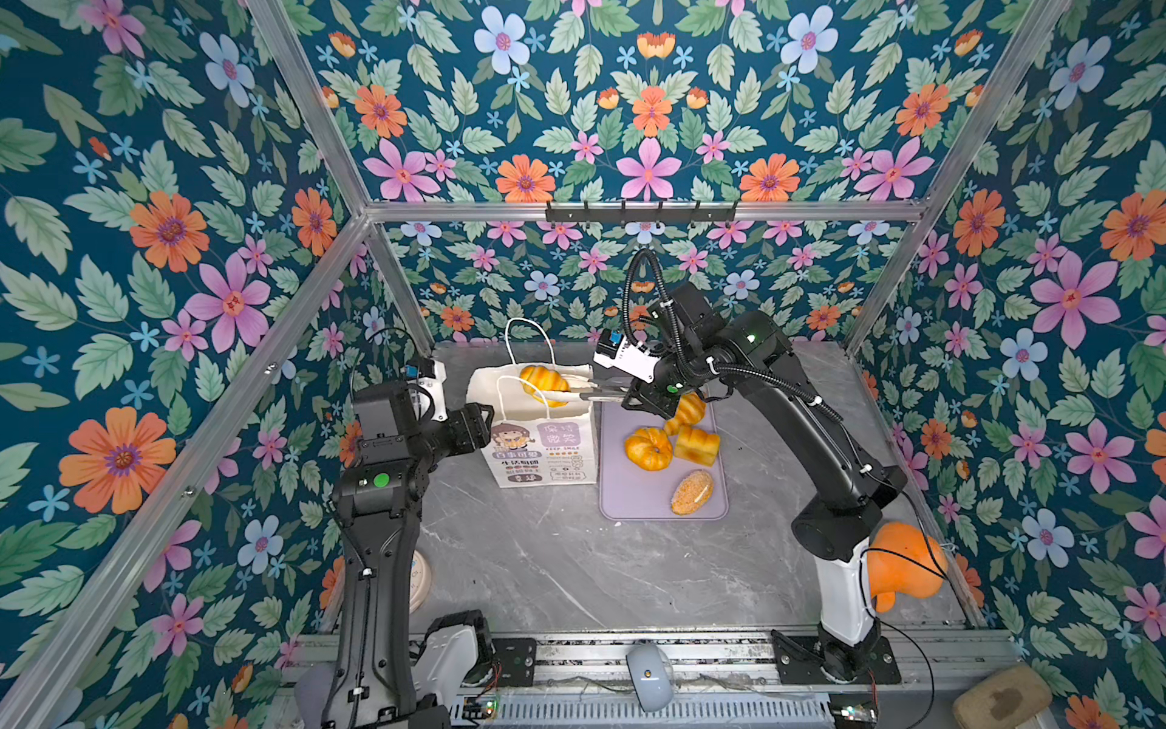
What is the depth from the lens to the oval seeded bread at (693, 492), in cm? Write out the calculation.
Physical size ≈ 10.2 cm
Opposite edges: (682, 515), (704, 470)
Apparent size = √((704 - 682)² + (515 - 470)²) = 50 px
Focal length ≈ 440 px
Depth = focal length × physical size / apparent size = 440 × 10.2 / 50 = 89.8 cm
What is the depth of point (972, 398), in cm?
86.9
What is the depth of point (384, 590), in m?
0.422
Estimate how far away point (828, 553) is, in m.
0.534
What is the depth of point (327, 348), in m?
0.881
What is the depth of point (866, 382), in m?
1.207
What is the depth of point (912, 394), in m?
1.028
